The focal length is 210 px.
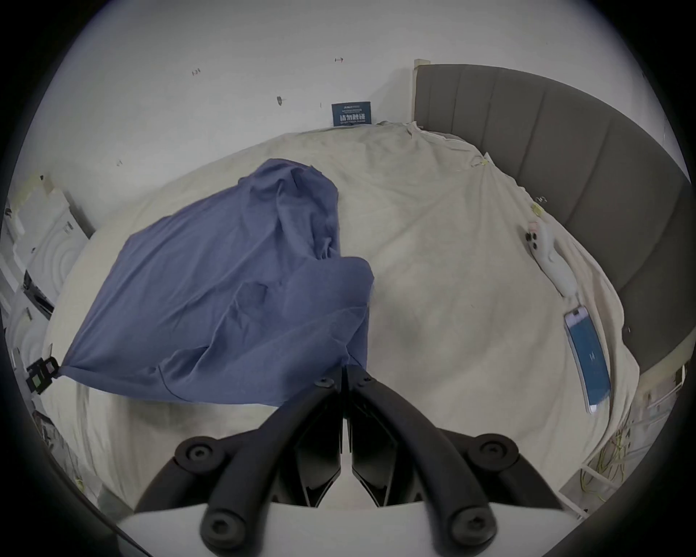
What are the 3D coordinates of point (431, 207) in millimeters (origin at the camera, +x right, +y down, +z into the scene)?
(133, -114, 299)

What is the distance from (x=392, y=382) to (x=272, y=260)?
0.197 metres

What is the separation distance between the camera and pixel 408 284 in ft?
0.749

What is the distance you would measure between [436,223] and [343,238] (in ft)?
0.454

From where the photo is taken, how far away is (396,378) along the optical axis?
17.4cm

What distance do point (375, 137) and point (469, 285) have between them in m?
0.558

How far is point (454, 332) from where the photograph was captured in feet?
0.628

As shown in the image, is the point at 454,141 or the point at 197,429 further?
the point at 454,141

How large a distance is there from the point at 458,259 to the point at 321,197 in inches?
8.73

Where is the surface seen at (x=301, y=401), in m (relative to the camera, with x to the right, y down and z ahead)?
(-0.019, 0.048, 0.071)

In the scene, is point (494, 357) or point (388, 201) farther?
point (388, 201)

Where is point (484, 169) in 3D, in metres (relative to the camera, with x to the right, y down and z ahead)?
(0.311, -0.252, 0.362)

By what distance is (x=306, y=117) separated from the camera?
28.14 inches

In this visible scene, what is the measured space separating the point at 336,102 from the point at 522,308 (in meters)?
0.980

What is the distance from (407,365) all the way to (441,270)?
12.1 centimetres

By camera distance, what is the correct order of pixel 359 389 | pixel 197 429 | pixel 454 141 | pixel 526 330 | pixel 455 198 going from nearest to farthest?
pixel 359 389
pixel 197 429
pixel 526 330
pixel 455 198
pixel 454 141

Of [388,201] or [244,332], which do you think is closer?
[244,332]

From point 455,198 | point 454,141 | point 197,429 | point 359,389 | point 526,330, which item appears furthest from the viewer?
point 454,141

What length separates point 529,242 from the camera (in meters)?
0.239

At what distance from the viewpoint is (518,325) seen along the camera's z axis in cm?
18.2

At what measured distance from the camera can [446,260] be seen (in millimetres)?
241

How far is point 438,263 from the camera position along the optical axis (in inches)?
9.44

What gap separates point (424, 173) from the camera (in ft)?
1.205
